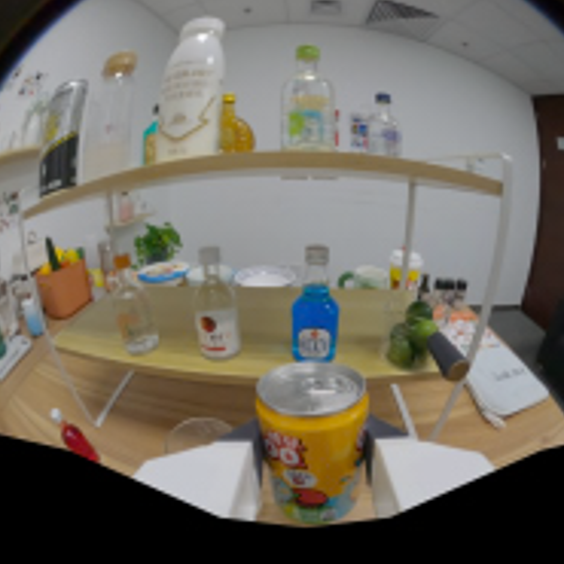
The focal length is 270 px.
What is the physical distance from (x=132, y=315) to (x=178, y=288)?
0.603 ft

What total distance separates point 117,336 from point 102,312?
0.294 ft

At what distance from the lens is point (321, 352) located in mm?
215

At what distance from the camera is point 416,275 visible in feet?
2.008

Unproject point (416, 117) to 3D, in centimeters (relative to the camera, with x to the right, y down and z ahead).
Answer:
(101.3, -131.1, 159.0)

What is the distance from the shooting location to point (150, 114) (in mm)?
1445

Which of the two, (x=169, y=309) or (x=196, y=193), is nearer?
(x=169, y=309)

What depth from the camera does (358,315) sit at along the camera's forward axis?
308mm

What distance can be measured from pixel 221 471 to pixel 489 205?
8.623ft

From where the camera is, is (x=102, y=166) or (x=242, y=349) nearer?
(x=102, y=166)

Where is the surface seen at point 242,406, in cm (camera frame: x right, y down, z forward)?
(-6.3, 18.8, 37.0)

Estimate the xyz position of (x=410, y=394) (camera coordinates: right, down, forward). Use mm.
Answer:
(205, 184, 370)

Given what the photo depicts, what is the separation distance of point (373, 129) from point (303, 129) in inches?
5.54

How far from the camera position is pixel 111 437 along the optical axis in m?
0.279

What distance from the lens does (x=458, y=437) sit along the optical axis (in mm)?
268

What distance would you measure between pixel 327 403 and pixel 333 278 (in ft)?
6.744

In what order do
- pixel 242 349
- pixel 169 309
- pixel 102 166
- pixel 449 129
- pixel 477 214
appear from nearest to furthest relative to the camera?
pixel 102 166 → pixel 242 349 → pixel 169 309 → pixel 449 129 → pixel 477 214

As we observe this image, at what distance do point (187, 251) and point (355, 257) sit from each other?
1.355 meters

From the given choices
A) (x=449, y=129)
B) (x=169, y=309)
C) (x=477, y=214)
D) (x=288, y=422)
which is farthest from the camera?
(x=477, y=214)

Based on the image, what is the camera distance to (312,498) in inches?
3.54

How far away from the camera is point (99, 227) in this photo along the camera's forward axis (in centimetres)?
118.5

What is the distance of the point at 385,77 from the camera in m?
1.492

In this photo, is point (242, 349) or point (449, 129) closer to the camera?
point (242, 349)
